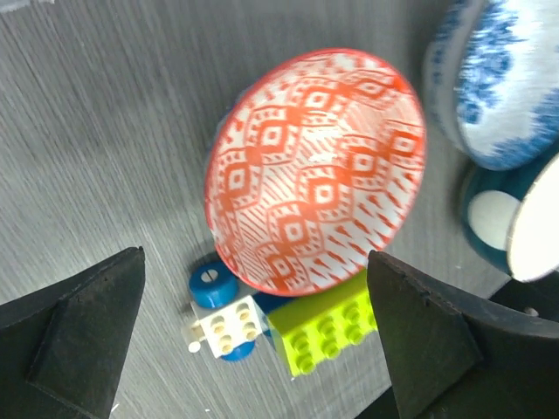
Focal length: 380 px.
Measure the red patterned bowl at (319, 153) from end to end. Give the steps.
Real size ≈ 11.5 cm
Opposite edges: (241, 279), (386, 62)
Apparent size = √((386 - 241)² + (279 - 62)²) = 261 px
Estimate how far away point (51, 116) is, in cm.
16.4
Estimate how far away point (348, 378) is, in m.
0.343
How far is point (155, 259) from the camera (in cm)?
21.2
